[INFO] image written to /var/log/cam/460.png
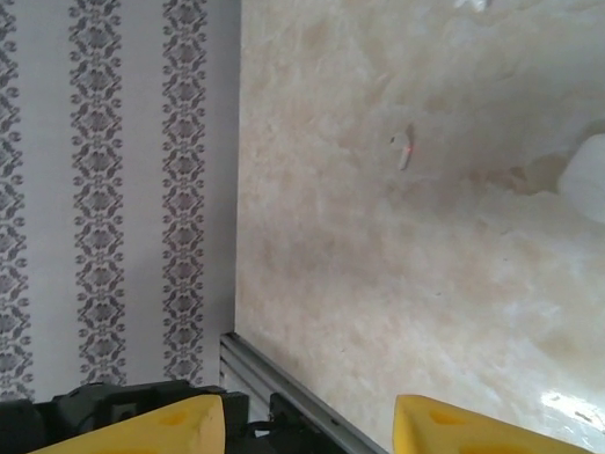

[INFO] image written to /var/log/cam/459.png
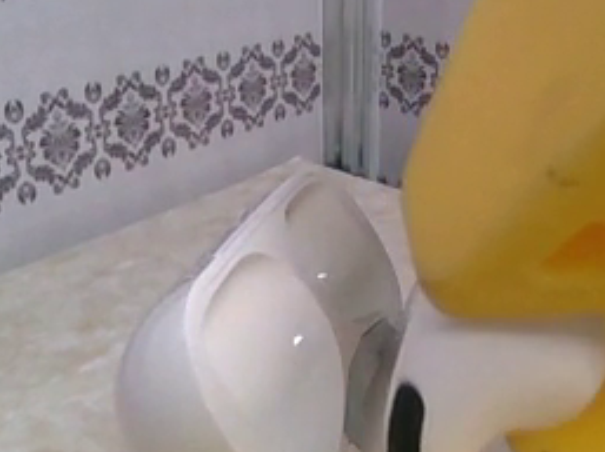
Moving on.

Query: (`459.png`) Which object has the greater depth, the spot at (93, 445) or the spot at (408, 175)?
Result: The spot at (93, 445)
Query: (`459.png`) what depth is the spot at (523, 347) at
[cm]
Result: 6 cm
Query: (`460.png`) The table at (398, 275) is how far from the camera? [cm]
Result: 43 cm
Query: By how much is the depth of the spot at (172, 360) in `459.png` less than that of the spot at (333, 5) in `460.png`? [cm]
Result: 44 cm
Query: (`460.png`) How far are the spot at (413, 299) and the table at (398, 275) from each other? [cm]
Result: 3 cm
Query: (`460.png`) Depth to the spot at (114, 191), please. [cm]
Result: 72 cm
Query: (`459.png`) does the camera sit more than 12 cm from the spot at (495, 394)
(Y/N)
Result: N
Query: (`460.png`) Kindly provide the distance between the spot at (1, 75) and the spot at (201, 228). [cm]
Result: 36 cm
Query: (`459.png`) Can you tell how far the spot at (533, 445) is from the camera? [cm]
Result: 7 cm
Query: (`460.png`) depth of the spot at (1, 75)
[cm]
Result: 63 cm
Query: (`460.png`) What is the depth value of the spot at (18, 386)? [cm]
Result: 68 cm
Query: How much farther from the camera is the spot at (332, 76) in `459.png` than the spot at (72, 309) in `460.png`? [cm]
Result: 12 cm
